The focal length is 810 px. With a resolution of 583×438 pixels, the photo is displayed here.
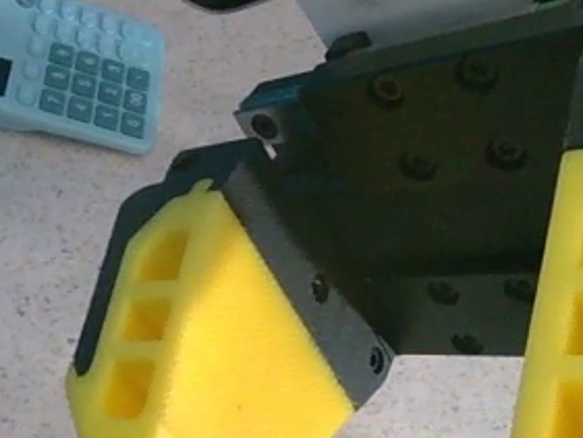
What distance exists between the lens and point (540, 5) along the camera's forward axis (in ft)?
0.423

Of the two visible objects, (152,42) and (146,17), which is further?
(146,17)

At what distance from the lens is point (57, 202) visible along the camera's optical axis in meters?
0.484

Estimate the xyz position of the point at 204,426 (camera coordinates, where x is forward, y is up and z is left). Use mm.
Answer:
(126, -33, 14)

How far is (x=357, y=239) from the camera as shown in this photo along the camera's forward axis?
0.161 metres

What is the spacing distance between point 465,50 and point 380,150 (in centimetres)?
2.6

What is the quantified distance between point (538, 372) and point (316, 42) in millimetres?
588

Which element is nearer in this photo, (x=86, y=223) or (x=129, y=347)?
(x=129, y=347)

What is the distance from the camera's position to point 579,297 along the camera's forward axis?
0.091 metres

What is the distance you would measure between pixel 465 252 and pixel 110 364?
6.7 centimetres

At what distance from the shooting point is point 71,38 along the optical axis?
21.33 inches

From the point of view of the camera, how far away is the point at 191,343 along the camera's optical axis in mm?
125

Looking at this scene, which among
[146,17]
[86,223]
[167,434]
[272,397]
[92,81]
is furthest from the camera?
[146,17]

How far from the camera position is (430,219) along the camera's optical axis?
0.149 meters

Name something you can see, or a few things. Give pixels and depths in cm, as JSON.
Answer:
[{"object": "grey-blue calculator", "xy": [48, 50], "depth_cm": 52.7}]

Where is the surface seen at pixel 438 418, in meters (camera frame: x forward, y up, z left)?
(0.471, -0.118, -0.087)

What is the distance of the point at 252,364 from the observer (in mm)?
137

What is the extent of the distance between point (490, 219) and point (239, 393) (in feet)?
0.175
